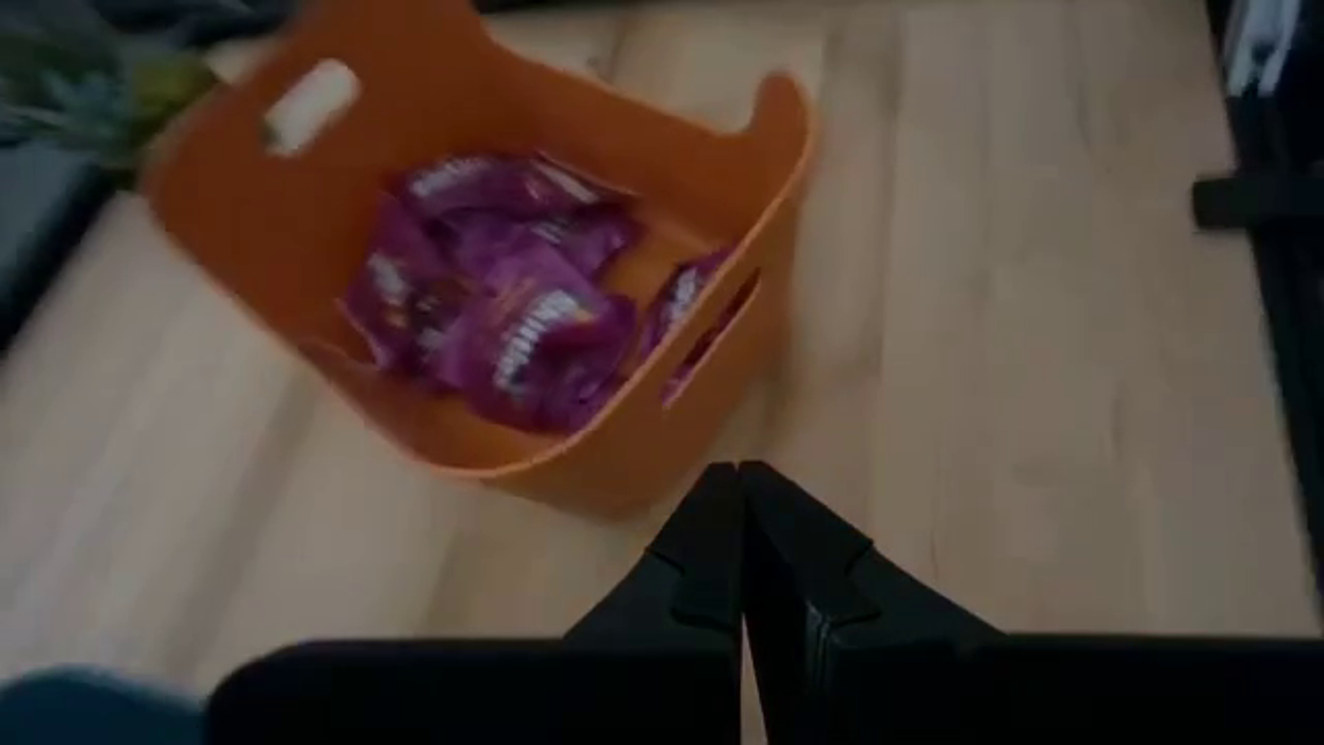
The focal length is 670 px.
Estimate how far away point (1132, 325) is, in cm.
28.6
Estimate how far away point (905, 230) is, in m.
0.332
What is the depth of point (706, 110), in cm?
40.1
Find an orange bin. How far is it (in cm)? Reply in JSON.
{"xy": [263, 214], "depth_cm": 34.0}
